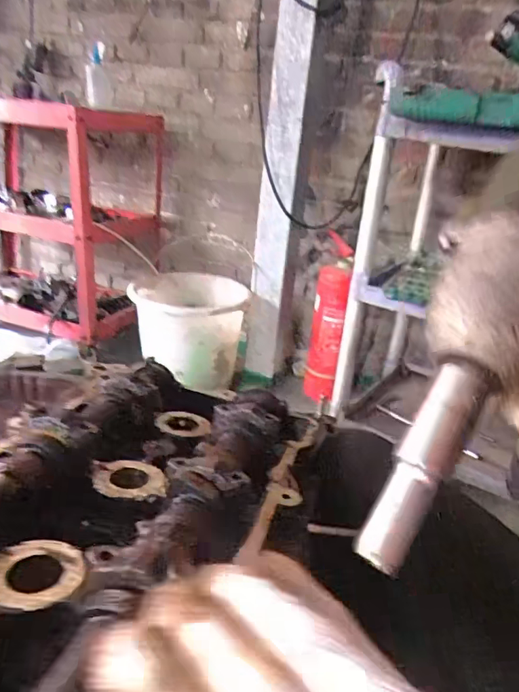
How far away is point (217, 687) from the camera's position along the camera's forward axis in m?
0.129

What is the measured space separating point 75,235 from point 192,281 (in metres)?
0.377

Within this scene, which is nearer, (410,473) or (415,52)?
(410,473)

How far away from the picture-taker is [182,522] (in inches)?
10.02

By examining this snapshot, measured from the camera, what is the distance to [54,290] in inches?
79.67

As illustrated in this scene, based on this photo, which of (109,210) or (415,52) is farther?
(109,210)

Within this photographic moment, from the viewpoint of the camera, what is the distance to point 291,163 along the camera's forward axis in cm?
173.0

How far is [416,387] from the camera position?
1.526 m

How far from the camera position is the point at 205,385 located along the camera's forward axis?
1.568m

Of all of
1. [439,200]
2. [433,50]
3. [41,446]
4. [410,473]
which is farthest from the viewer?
[433,50]

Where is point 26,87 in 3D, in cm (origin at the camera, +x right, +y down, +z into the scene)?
(-78.7, -87.5, 175.1)

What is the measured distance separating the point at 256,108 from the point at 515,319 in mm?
2198

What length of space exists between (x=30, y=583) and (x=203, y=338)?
49.72 inches

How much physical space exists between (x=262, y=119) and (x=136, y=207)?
2.276 feet

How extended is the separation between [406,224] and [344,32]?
0.719m

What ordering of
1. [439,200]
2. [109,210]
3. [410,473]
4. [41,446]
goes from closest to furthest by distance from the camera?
[410,473] → [41,446] → [439,200] → [109,210]

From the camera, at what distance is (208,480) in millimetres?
284

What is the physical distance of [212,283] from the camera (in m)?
1.694

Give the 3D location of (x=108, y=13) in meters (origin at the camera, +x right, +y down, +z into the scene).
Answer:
(-0.530, -1.171, 1.820)

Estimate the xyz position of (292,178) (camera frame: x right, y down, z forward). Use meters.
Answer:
(0.114, -0.568, 1.731)

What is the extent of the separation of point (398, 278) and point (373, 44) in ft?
4.064

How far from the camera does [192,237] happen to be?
184.3cm

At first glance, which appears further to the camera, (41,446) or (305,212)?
(305,212)
